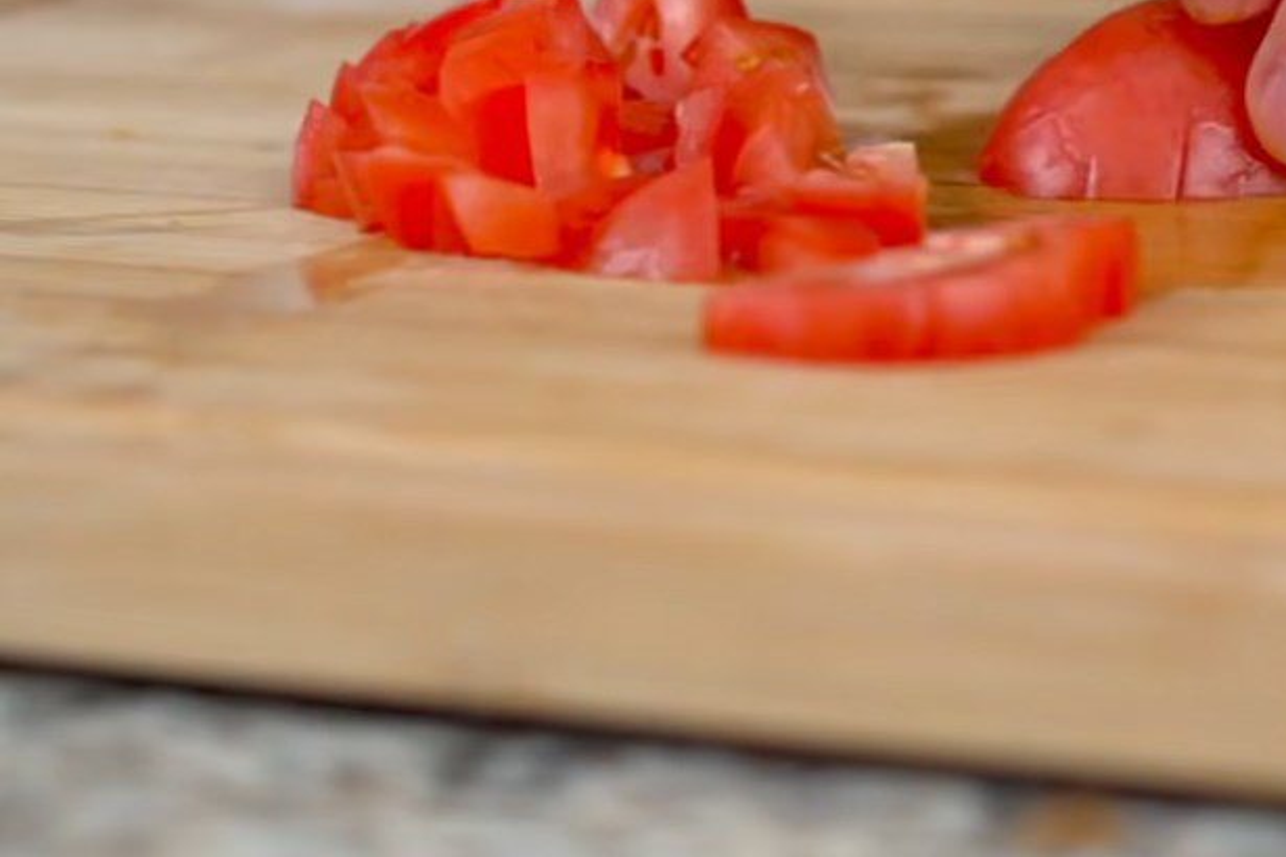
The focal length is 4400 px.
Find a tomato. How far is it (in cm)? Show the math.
Location: (933, 297)
Edge pixels: (703, 331), (1126, 268)
Size in the image = √((1126 - 703)² + (331 - 268)²) = 428 px
Physical size ≈ 6.1 cm
Depth = focal length · physical size / size in the image = 4400 · 6.1 / 428 = 62.7 cm
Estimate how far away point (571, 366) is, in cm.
62.2
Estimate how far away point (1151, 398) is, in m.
0.61
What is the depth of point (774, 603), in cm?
57.2
